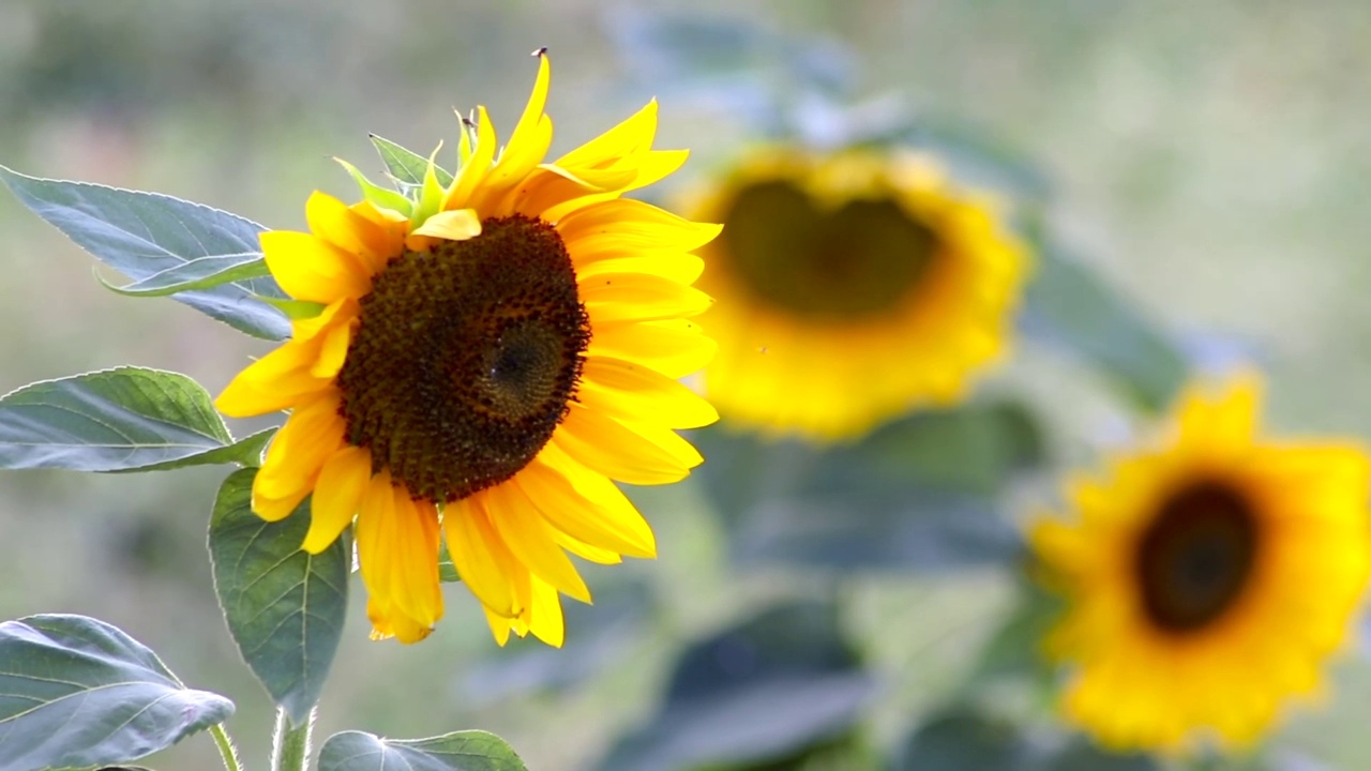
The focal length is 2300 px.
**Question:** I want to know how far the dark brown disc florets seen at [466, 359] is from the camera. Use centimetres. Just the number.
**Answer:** 60.8

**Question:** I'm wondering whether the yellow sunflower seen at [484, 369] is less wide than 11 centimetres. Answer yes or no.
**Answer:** no

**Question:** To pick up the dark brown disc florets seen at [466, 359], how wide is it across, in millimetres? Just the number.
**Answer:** 77

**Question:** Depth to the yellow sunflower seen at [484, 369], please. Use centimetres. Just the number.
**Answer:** 61.2

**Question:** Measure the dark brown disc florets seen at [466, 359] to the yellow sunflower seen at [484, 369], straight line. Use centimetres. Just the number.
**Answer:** 0.6

